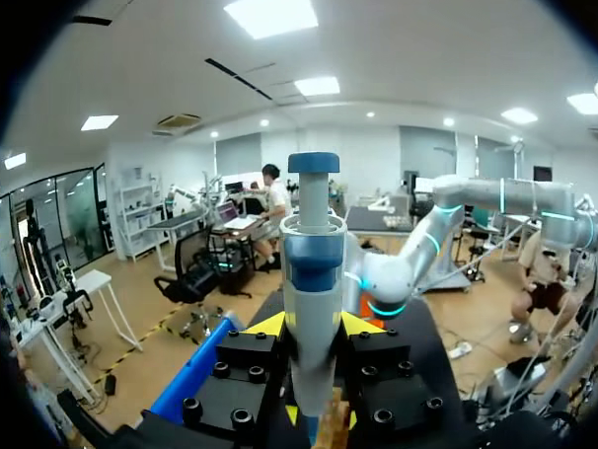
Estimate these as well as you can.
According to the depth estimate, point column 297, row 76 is 8 ft from the camera.
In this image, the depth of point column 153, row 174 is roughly 13 ft.
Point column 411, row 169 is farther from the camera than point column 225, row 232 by 9 ft.
